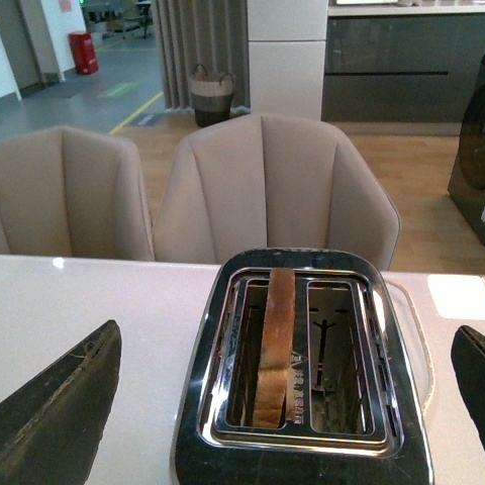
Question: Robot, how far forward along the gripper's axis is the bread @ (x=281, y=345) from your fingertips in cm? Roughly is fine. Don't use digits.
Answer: eleven centimetres

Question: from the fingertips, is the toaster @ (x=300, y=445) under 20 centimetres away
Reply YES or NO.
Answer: YES

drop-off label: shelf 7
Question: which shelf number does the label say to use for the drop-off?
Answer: the label says shelf 7.

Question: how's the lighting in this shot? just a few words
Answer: bright indoor light, some glare

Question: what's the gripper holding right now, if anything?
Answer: nothing

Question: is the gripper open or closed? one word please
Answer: open

